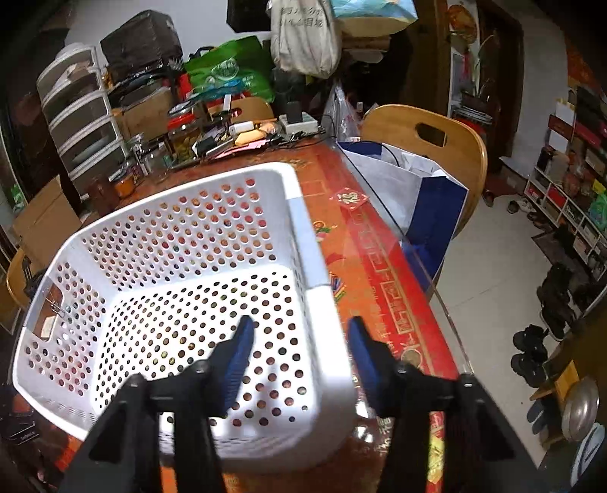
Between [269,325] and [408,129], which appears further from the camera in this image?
[408,129]

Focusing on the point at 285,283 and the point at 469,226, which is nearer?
the point at 285,283

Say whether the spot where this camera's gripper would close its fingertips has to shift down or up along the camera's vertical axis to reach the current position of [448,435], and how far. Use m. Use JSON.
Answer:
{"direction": "down", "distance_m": 0.025}

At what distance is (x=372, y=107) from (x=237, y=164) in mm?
579

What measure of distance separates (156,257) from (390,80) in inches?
41.32

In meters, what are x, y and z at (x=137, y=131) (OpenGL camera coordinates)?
(-0.777, 0.614, -0.772)

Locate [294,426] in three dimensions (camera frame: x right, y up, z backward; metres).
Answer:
(-0.005, -0.131, -0.152)

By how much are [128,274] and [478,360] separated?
4.175 ft

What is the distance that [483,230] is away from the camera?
1316 millimetres

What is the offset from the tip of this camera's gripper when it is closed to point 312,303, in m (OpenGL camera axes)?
(0.003, 0.019, 0.037)

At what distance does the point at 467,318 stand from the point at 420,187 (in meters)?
0.903

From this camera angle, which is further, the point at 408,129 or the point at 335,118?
the point at 335,118

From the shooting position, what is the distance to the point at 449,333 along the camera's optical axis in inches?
7.57

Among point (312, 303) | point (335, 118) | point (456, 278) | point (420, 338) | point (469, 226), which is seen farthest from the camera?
point (469, 226)

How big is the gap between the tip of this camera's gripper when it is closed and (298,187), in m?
0.090

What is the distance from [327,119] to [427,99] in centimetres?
146.1

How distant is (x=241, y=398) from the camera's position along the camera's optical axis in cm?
17.0

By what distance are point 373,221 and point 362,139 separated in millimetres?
435

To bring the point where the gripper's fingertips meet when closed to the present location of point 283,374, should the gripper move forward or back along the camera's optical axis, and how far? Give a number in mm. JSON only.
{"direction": "forward", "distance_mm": 53}

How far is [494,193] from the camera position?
1561 millimetres

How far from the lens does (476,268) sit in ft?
3.661

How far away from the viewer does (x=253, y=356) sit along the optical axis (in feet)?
0.647

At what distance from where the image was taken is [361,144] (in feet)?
1.869

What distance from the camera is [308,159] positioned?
1.602 feet

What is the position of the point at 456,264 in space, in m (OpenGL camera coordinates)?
(0.923, -0.018, -1.160)

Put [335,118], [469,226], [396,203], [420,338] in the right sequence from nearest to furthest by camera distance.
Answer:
[420,338]
[396,203]
[335,118]
[469,226]

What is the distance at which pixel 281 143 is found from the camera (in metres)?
0.558
